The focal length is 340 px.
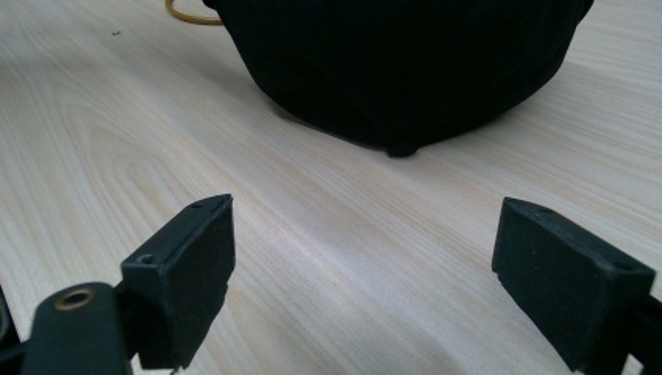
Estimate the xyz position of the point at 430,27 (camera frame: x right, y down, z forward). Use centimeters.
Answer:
(4.2, -6.7, 14.2)

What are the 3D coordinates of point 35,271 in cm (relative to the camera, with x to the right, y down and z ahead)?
(-13.3, 3.8, 15.1)

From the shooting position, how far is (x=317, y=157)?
192 mm

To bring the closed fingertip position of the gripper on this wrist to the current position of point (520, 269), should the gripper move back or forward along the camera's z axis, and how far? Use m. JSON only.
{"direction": "back", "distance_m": 0.032}

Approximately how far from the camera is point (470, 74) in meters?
0.159

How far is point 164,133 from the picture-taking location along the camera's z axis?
0.703 ft

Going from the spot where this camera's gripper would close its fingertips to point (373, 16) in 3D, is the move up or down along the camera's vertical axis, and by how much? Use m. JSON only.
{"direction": "up", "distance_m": 0.078}

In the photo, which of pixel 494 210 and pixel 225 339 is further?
pixel 494 210

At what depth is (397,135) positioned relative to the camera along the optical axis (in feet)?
0.604

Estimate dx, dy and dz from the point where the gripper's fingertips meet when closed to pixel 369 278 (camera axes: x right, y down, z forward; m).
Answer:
(0.007, 0.031, 0.028)

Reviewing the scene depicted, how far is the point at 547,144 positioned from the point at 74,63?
0.364m

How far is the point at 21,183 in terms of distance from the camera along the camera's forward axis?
0.191 m

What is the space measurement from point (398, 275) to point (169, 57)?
0.264 m

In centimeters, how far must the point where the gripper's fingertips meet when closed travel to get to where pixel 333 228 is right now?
4.9

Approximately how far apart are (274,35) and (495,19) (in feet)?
0.325

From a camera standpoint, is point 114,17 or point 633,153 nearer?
point 633,153

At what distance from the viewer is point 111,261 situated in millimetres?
152

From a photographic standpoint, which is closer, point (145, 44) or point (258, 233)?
point (258, 233)

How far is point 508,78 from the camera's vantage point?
0.171 metres

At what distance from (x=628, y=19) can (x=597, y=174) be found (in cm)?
21.9

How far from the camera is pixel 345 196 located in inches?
6.75

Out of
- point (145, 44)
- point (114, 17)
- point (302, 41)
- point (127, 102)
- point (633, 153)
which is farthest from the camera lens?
point (114, 17)

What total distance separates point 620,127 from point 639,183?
4.7 centimetres

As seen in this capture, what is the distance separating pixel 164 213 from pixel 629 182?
23.6cm

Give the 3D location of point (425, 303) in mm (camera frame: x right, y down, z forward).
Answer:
(37, 46, 132)

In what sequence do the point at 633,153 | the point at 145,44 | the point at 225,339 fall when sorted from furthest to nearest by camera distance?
the point at 145,44
the point at 633,153
the point at 225,339

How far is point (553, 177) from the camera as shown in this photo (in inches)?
6.88
